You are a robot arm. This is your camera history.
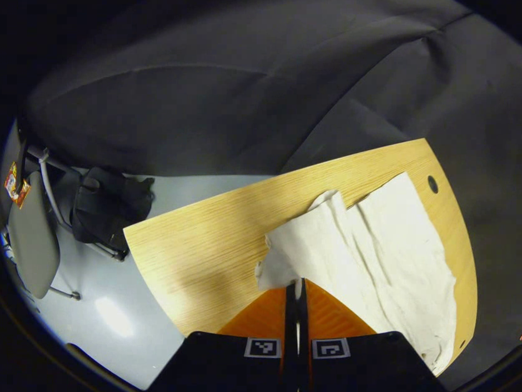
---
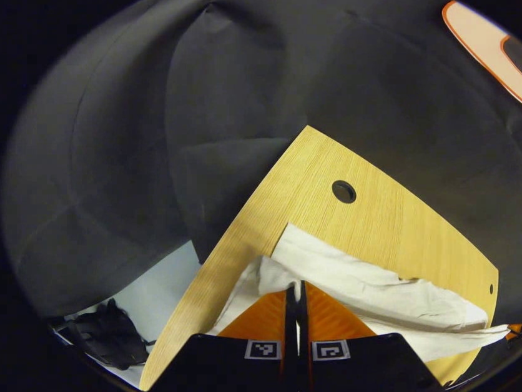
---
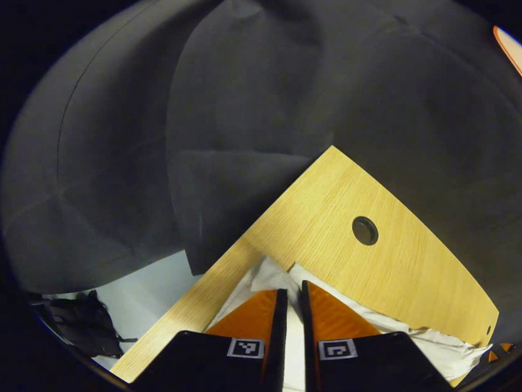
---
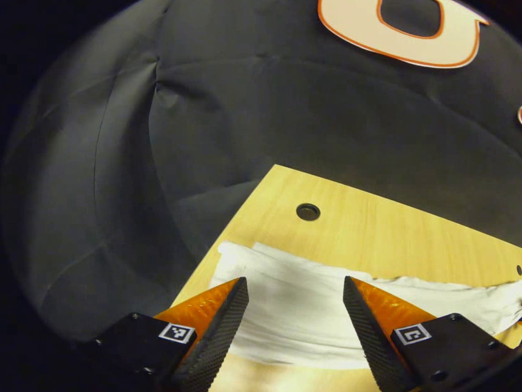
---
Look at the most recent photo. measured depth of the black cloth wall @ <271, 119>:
17.5 in.
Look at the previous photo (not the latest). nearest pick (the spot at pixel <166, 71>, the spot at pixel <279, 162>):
The spot at pixel <166, 71>.
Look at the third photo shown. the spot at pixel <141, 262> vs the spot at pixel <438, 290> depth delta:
17.0 in.
